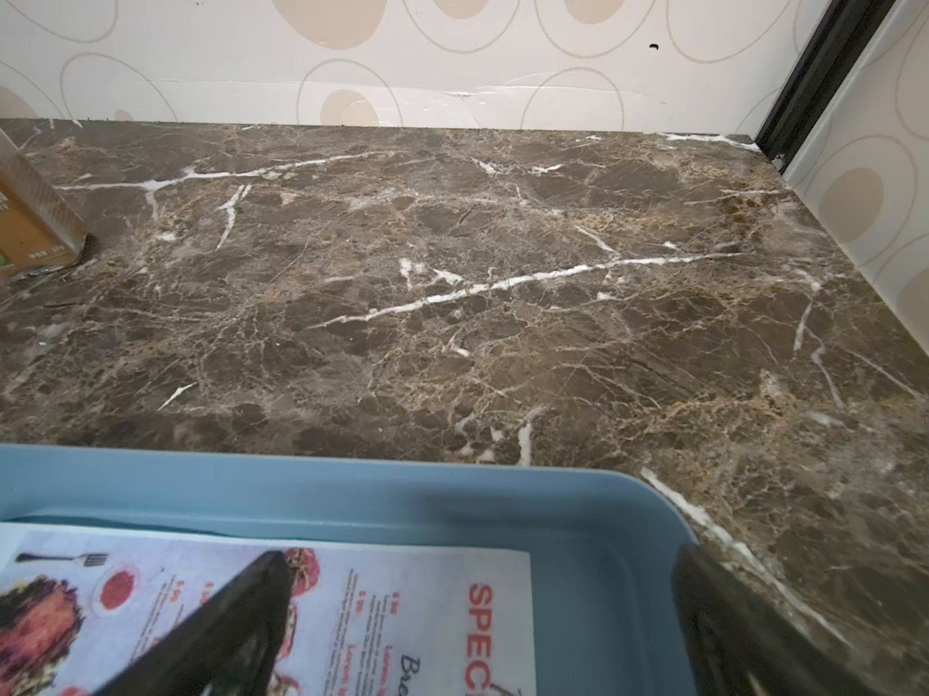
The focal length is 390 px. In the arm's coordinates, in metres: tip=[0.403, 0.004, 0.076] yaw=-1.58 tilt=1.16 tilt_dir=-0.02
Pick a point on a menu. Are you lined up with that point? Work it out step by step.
Menu: pixel (61, 600)
Where the gripper would land if lowered vertically: (478, 608)
Error right in the image: about -0.149 m
Error up in the image: about 0.000 m
Image right, in the arm's axes = (cos(yaw), sin(yaw)) = (cos(-1.58), sin(-1.58)) = (-0.009, -1.000)
Image up, in the arm's axes = (-sin(yaw), cos(yaw)) = (1.000, -0.009)
Move = error right * image right + error up * image up = -0.149 * (-0.009, -1.000) + 0.000 * (1.000, -0.009) = (0.001, 0.149) m
Goal = tip + move = (0.403, 0.004) + (0.001, 0.149) = (0.404, 0.153) m
Distance to move = sqrt(0.001^2 + 0.149^2) = 0.149 m
Lined up (within 0.02 m)? 0.149 >= 0.02, so no
